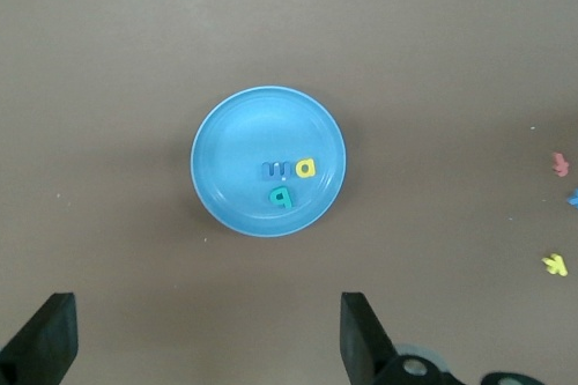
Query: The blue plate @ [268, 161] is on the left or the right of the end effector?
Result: My answer: right.
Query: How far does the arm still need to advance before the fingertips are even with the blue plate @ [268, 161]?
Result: Looks like 42.7 cm.
